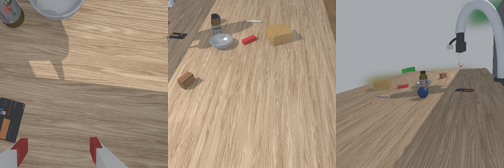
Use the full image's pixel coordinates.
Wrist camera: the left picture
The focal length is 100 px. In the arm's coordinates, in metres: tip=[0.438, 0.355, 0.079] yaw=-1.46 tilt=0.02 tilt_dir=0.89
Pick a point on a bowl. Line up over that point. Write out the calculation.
Bowl: pixel (56, 3)
Where the gripper would land: (65, 114)
Error right in the image ≈ -0.015 m
Error up in the image ≈ 0.228 m
Image right, in the arm's axes = (cos(yaw), sin(yaw)) = (cos(-1.46), sin(-1.46)) = (0.111, -0.994)
Image up, in the arm's axes = (-sin(yaw), cos(yaw)) = (0.994, 0.111)
Move = error right · image right + error up · image up = -0.015 · (0.111, -0.994) + 0.228 · (0.994, 0.111) = (0.225, 0.040) m
New position = tip + move = (0.438, 0.355) + (0.225, 0.040) = (0.663, 0.395) m
Distance to move = √(0.225² + 0.040²) = 0.229 m
Already lined up (within 0.02 m)? 0.229 ≥ 0.02, so no
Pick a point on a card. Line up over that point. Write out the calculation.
Card: pixel (7, 120)
Where the gripper would land: (65, 114)
Error right in the image ≈ -0.120 m
Error up in the image ≈ -0.011 m
Image right, in the arm's axes = (cos(yaw), sin(yaw)) = (cos(-1.46), sin(-1.46)) = (0.111, -0.994)
Image up, in the arm's axes = (-sin(yaw), cos(yaw)) = (0.994, 0.111)
Move = error right · image right + error up · image up = -0.120 · (0.111, -0.994) + (-0.011) · (0.994, 0.111) = (-0.024, 0.118) m
New position = tip + move = (0.438, 0.355) + (-0.024, 0.118) = (0.414, 0.473) m
Distance to move = √((-0.024)² + 0.118²) = 0.120 m
Already lined up (within 0.02 m)? 0.120 ≥ 0.02, so no
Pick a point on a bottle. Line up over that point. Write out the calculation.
Bottle: pixel (2, 6)
Where the gripper would land: (65, 114)
Error right in the image ≈ -0.094 m
Error up in the image ≈ 0.184 m
Image right, in the arm's axes = (cos(yaw), sin(yaw)) = (cos(-1.46), sin(-1.46)) = (0.111, -0.994)
Image up, in the arm's axes = (-sin(yaw), cos(yaw)) = (0.994, 0.111)
Move = error right · image right + error up · image up = -0.094 · (0.111, -0.994) + 0.184 · (0.994, 0.111) = (0.172, 0.114) m
New position = tip + move = (0.438, 0.355) + (0.172, 0.114) = (0.610, 0.469) m
Distance to move = √(0.172² + 0.114²) = 0.206 m
Already lined up (within 0.02 m)? 0.206 ≥ 0.02, so no
